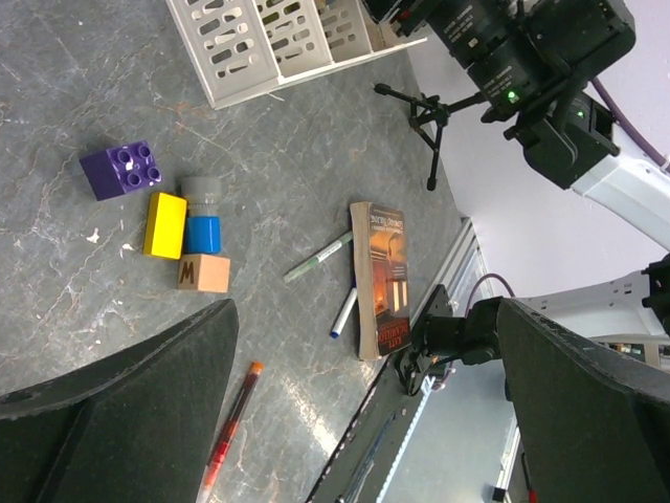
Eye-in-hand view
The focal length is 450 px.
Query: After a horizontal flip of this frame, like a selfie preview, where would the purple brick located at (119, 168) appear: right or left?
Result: right
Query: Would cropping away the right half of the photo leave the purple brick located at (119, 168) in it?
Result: yes
